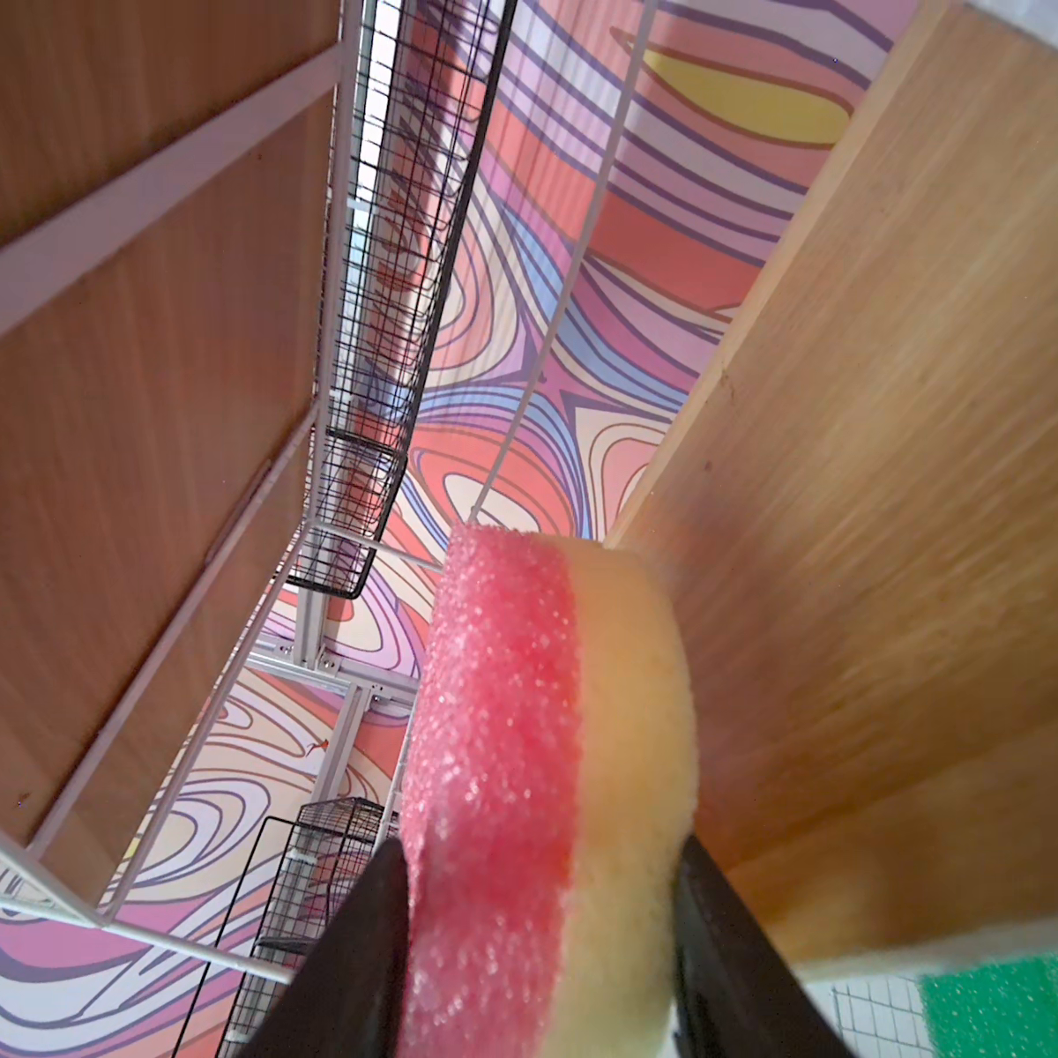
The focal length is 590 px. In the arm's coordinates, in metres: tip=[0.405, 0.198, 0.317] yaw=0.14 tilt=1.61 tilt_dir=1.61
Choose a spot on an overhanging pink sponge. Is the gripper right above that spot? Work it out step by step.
Overhanging pink sponge: pixel (517, 927)
Where the gripper would land: (535, 865)
Offset right in the picture ≈ 0.010 m, ignoring height (the point only appears left of the landing spot because of the viewpoint)
Offset up in the picture ≈ -0.020 m
Picture right, in the arm's axes = (cos(yaw), sin(yaw)) = (cos(0.14), sin(0.14)) = (0.990, 0.140)
Picture up, in the arm's axes = (-sin(yaw), cos(yaw)) = (-0.140, 0.990)
Move = offset right · picture right + offset up · picture up = 0.010 · (0.990, 0.140) + (-0.020) · (-0.140, 0.990) = (0.013, -0.018) m
Goal = tip + move = (0.405, 0.198) + (0.013, -0.018) = (0.418, 0.180) m
Length of the move = √(0.013² + (-0.018)²) = 0.022 m
Lined up (within 0.02 m)? 0.022 ≥ 0.02, so no
